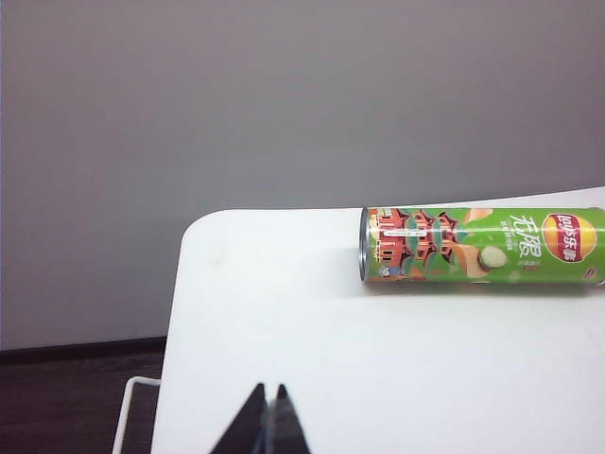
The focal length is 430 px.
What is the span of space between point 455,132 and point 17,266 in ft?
3.175

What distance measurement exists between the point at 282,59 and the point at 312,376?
0.567 meters

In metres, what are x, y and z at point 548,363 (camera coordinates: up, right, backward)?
(-0.103, 0.181, -0.327)

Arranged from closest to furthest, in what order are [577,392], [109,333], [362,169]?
[577,392], [362,169], [109,333]

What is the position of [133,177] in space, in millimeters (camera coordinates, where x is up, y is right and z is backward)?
(99, -343, -835)

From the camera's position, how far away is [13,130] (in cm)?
75.1

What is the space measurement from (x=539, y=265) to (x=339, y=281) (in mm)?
168

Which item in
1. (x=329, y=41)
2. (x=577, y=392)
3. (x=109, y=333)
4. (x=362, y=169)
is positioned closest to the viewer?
(x=577, y=392)

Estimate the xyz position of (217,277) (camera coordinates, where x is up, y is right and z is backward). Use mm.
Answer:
(-47, -88, -409)

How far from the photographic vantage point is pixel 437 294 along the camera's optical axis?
15.16 inches

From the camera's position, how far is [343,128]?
816 millimetres

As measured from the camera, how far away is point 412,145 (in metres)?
0.855

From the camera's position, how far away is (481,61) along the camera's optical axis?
0.764 metres

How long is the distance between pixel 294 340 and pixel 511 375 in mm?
166

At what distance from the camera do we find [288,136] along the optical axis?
81.6 centimetres

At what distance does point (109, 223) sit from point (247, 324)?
65.2 centimetres

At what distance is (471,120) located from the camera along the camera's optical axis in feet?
2.737

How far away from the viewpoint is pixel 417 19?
2.324 feet

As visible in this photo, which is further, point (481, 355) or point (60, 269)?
point (60, 269)

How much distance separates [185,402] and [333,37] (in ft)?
2.000

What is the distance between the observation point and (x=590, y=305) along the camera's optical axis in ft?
1.219

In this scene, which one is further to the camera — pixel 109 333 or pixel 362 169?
pixel 109 333

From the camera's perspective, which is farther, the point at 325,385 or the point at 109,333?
the point at 109,333
